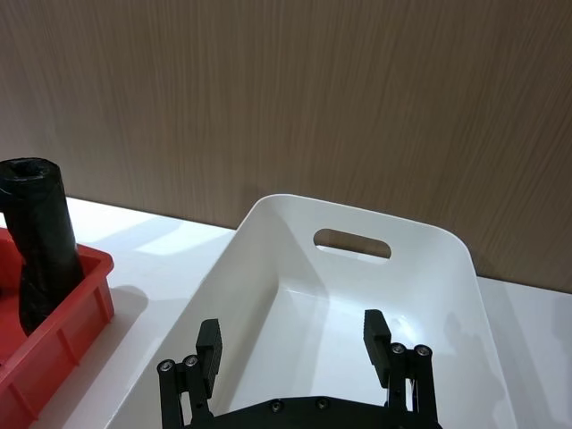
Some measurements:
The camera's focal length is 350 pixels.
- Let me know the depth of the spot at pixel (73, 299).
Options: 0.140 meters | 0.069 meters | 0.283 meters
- 0.283 meters
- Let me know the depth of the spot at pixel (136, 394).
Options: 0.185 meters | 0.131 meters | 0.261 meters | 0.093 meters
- 0.185 meters
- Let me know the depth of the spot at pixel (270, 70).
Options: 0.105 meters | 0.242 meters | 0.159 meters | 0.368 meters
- 0.368 meters
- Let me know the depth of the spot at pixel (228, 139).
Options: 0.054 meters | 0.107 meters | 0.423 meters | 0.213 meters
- 0.423 meters
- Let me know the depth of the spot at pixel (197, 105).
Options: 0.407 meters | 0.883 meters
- 0.407 meters
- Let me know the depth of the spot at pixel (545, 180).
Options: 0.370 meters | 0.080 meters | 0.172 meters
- 0.370 meters
